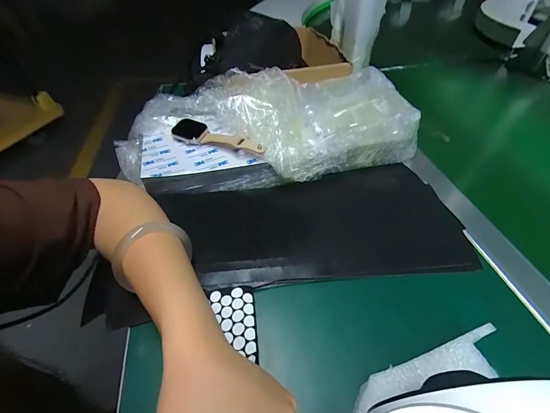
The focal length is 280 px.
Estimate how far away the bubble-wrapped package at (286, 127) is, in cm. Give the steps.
Edges: (115, 141), (419, 125)
True size ≈ 39.7 cm
Size in pixels = sqrt((419 - 115)^2 + (141 - 125)^2) = 304 px
Distance from the camera = focal length * true size / size in pixels = 280 * 39.7 / 304 = 36.6 cm
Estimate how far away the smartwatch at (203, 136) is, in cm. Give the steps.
Edges: (174, 126), (263, 153)
True size ≈ 11.7 cm
Size in pixels = sqrt((263 - 174)^2 + (153 - 126)^2) = 93 px
Distance from the camera = focal length * true size / size in pixels = 280 * 11.7 / 93 = 35.2 cm
